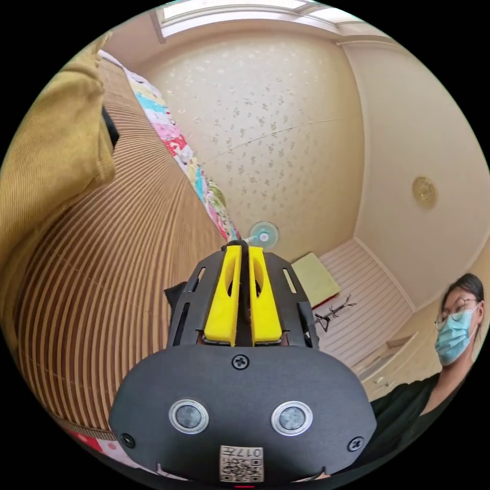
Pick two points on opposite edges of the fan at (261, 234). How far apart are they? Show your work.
Physical size ≈ 47.5 cm
Endpoints: (251, 228), (276, 243)
Size in the image = √((276 − 251)² + (243 − 228)²) = 29 px
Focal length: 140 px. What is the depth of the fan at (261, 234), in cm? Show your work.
Distance = focal length × physical size / size in the image = 140 × 47.5 / 29 = 229.3 cm
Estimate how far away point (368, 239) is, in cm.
318.4
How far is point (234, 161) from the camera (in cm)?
181.3
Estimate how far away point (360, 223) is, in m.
3.30
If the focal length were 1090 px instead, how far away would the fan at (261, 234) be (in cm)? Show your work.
Distance = focal length × physical size / size in the image = 1090 × 47.5 / 29 = 1785.3 cm
